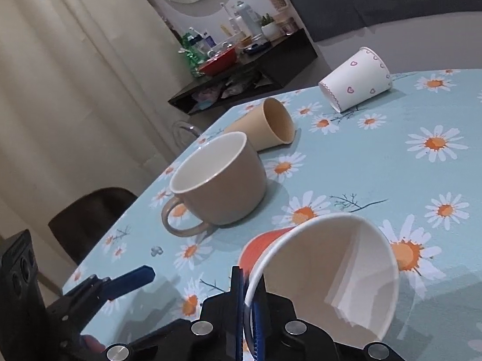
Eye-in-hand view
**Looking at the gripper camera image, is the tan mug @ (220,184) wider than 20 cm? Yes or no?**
no

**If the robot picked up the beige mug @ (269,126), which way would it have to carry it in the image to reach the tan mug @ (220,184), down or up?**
down

